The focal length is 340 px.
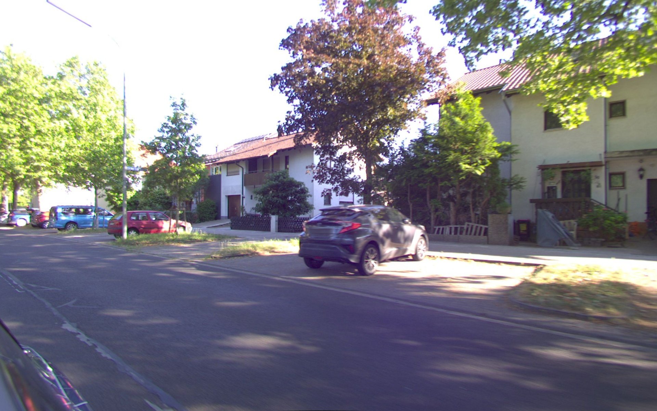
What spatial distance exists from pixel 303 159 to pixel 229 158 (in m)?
8.52

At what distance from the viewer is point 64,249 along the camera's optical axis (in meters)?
13.7

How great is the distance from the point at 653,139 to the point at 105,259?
20.5 meters

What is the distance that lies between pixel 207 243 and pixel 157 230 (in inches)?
173

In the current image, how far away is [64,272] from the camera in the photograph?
8.41 m

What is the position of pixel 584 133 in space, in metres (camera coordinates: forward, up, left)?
(13.69, 2.76, -10.48)

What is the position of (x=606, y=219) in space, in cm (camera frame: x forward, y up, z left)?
(1220, -51, -1011)

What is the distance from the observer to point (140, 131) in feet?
123

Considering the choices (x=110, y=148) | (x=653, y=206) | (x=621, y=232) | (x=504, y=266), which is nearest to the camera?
(x=504, y=266)

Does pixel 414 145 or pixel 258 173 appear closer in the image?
pixel 414 145

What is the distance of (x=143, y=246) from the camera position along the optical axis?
14.0 meters

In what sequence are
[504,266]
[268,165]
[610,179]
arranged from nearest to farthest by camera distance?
[504,266] < [610,179] < [268,165]

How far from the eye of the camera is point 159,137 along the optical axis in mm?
15701

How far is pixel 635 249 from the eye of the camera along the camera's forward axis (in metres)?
10.8

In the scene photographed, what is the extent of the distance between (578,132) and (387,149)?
7804 millimetres

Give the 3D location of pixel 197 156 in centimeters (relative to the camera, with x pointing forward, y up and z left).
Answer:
(1573, 213, 578)

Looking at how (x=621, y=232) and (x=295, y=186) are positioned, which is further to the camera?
(x=295, y=186)

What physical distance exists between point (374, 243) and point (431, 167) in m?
6.98

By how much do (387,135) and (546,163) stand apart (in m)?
6.94

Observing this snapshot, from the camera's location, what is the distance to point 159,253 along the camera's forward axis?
39.0 ft

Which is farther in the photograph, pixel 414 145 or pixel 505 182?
pixel 414 145

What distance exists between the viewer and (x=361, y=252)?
23.0 feet

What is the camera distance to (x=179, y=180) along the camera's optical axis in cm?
1639
